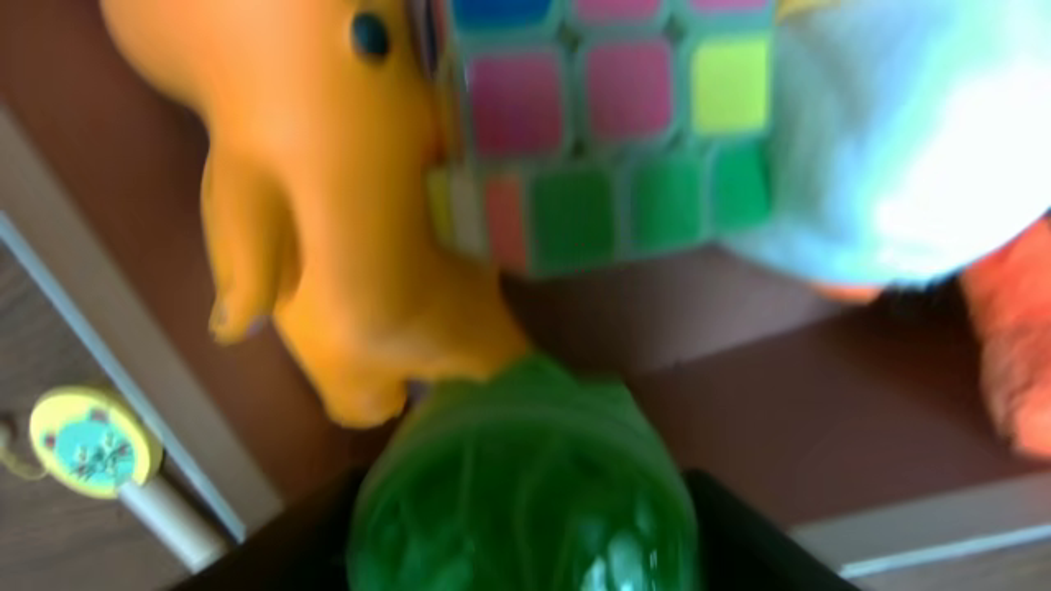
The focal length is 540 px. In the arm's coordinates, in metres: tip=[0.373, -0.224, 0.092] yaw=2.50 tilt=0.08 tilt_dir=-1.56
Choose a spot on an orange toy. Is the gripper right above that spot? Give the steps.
Orange toy: at (330, 215)
Going straight down, the gripper lands at: (539, 288)
Offset right in the picture ≈ -0.042 m
Offset up in the picture ≈ 0.040 m
Picture right, in the arm's axes = (cos(yaw), sin(yaw)) = (cos(2.50), sin(2.50)) = (-0.801, 0.598)
Picture up, in the arm's axes = (-sin(yaw), cos(yaw)) = (-0.598, -0.801)
Move = offset right × picture right + offset up × picture up = -0.042 × (-0.801, 0.598) + 0.040 × (-0.598, -0.801) = (0.010, -0.057) m
Goal = tip + move = (0.373, -0.224) + (0.010, -0.057) = (0.383, -0.281) m
Length of the move = √(0.010² + (-0.057)²) = 0.058 m
Lined up (within 0.02 m)? 0.058 ≥ 0.02, so no
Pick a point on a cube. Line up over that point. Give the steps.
Cube: at (608, 132)
Going straight down, the gripper lands at: (539, 288)
Offset right in the picture ≈ 0.012 m
Offset up in the picture ≈ 0.059 m
Picture right, in the arm's axes = (cos(yaw), sin(yaw)) = (cos(2.50), sin(2.50)) = (-0.801, 0.598)
Picture up, in the arm's axes = (-sin(yaw), cos(yaw)) = (-0.598, -0.801)
Move = offset right × picture right + offset up × picture up = 0.012 × (-0.801, 0.598) + 0.059 × (-0.598, -0.801) = (-0.045, -0.040) m
Goal = tip + move = (0.373, -0.224) + (-0.045, -0.040) = (0.328, -0.264) m
Length of the move = √((-0.045)² + (-0.040)²) = 0.060 m
Lined up to begin with (within 0.02 m)? 0.060 ≥ 0.02, so no
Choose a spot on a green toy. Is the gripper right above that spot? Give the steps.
Green toy: at (518, 478)
Going straight down, the gripper lands at: (539, 288)
Offset right in the picture ≈ 0.000 m
Offset up in the picture ≈ 0.016 m, ignoring height (the point only appears below the landing spot because of the viewpoint)
Picture right, in the arm's axes = (cos(yaw), sin(yaw)) = (cos(2.50), sin(2.50)) = (-0.801, 0.598)
Picture up, in the arm's axes = (-sin(yaw), cos(yaw)) = (-0.598, -0.801)
Move = offset right × picture right + offset up × picture up = 0.000 × (-0.801, 0.598) + 0.016 × (-0.598, -0.801) = (-0.010, -0.013) m
Goal = tip + move = (0.373, -0.224) + (-0.010, -0.013) = (0.363, -0.237) m
Length of the move = √((-0.010)² + (-0.013)²) = 0.016 m
Lined up (within 0.02 m)? 0.016 < 0.02, so yes
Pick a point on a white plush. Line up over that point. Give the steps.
White plush: at (920, 132)
Going straight down, the gripper lands at: (539, 288)
Offset right in the picture ≈ 0.062 m
Offset up in the picture ≈ 0.060 m
Picture right, in the arm's axes = (cos(yaw), sin(yaw)) = (cos(2.50), sin(2.50)) = (-0.801, 0.598)
Picture up, in the arm's axes = (-sin(yaw), cos(yaw)) = (-0.598, -0.801)
Move = offset right × picture right + offset up × picture up = 0.062 × (-0.801, 0.598) + 0.060 × (-0.598, -0.801) = (-0.086, -0.011) m
Goal = tip + move = (0.373, -0.224) + (-0.086, -0.011) = (0.287, -0.235) m
Length of the move = √((-0.086)² + (-0.011)²) = 0.087 m
Lined up to begin with (within 0.02 m)? 0.087 ≥ 0.02, so no
